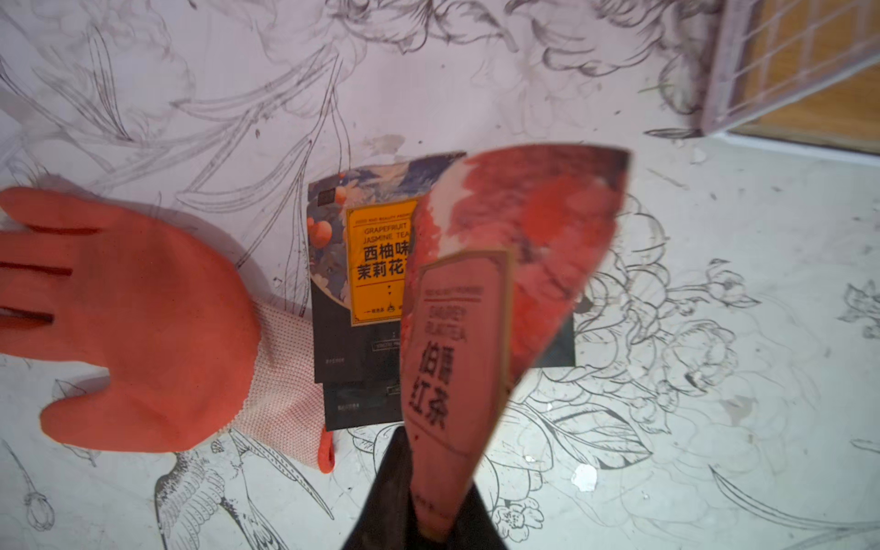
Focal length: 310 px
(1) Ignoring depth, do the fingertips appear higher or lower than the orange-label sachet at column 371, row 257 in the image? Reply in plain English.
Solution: The fingertips are lower in the image.
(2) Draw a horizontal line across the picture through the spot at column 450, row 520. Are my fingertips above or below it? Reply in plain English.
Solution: The fingertips appear above the spot at column 450, row 520 in the picture.
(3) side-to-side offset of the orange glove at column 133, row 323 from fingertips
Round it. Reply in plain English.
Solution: Roughly 6 in to the left for the orange glove at column 133, row 323.
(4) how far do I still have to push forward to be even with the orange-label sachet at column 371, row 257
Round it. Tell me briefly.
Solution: Estimated 2 in.
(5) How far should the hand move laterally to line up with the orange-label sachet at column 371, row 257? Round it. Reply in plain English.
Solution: Roughly 1 in to the left for the orange-label sachet at column 371, row 257.
